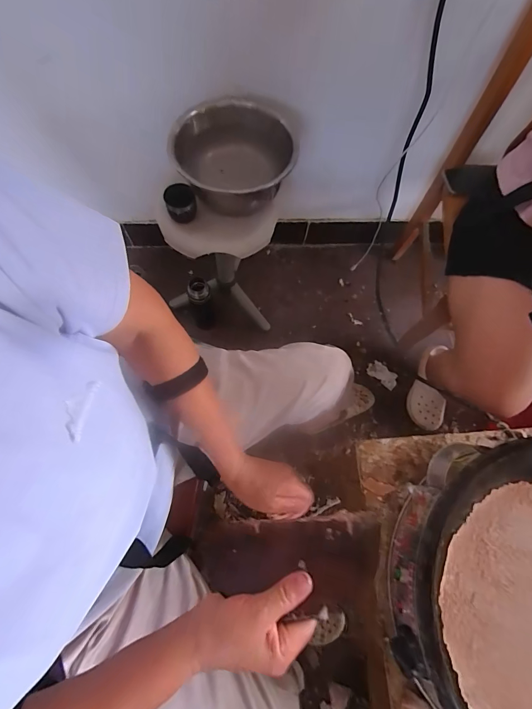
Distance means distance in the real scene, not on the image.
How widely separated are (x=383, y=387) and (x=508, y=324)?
1.630ft

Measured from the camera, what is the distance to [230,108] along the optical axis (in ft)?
2.296

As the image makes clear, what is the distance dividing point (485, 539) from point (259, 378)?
0.340 metres

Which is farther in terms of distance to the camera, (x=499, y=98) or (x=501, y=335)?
(x=499, y=98)

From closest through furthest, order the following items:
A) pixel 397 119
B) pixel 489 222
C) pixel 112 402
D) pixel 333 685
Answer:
pixel 112 402 → pixel 489 222 → pixel 397 119 → pixel 333 685

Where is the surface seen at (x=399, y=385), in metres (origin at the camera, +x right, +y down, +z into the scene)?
(0.413, 0.097, 1.084)

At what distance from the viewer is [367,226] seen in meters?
1.167

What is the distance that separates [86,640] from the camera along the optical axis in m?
0.396

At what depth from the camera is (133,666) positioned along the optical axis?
0.974 ft

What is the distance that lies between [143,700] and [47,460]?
0.224 meters

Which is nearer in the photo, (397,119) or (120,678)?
(120,678)

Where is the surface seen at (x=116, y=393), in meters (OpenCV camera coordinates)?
(-0.111, 0.029, 0.262)

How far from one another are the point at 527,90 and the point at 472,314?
20.91 inches

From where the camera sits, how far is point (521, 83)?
0.735 metres

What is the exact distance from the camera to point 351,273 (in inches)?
47.21

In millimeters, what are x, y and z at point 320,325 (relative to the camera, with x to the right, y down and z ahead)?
(179, -94, 1154)

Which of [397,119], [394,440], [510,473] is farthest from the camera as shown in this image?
[397,119]

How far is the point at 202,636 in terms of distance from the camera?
0.931 ft

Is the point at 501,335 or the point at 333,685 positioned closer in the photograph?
the point at 501,335

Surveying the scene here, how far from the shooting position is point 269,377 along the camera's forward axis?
536 mm

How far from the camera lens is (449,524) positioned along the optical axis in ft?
1.311

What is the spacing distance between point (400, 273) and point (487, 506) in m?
0.975

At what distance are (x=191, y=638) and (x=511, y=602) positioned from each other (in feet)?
1.102
